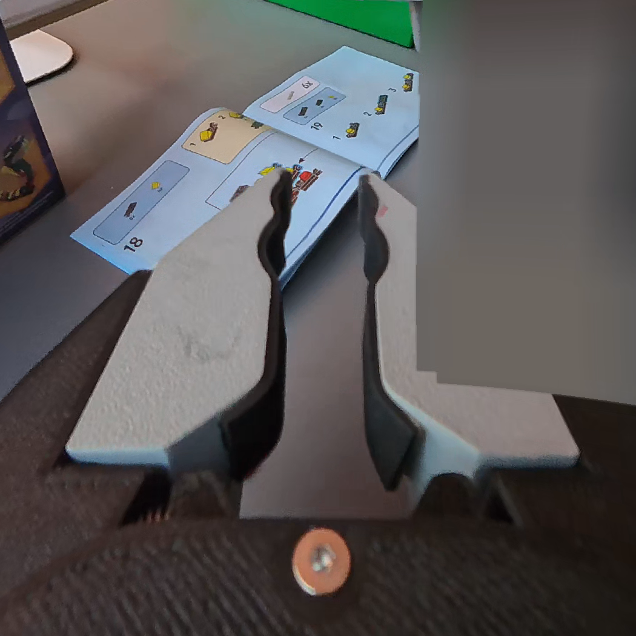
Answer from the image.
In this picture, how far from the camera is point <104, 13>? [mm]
357mm.
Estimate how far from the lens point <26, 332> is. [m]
About 0.203m.
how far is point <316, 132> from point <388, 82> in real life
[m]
About 0.092m apart.
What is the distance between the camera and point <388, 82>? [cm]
Estimated at 33.0cm.
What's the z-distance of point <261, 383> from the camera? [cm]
Approximately 7.6cm.
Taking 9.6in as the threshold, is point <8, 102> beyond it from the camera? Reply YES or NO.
NO
